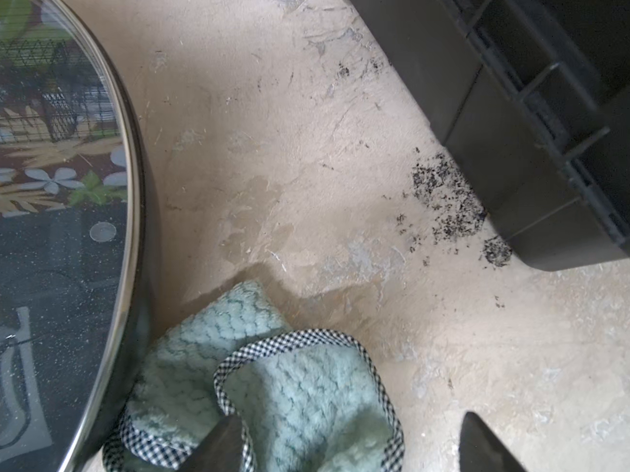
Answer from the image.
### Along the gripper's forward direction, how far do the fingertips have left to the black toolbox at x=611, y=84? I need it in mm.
That'd be 48 mm.

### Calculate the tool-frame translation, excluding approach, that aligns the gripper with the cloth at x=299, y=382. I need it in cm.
Move the gripper 2.6 cm to the left and 4.5 cm down.

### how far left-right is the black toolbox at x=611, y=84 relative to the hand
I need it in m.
About 0.080 m to the right.

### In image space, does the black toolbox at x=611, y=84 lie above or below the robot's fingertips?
In the picture, the black toolbox at x=611, y=84 is above the robot's fingertips.

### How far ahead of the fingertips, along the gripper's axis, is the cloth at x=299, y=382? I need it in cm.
Estimated 5.9 cm.

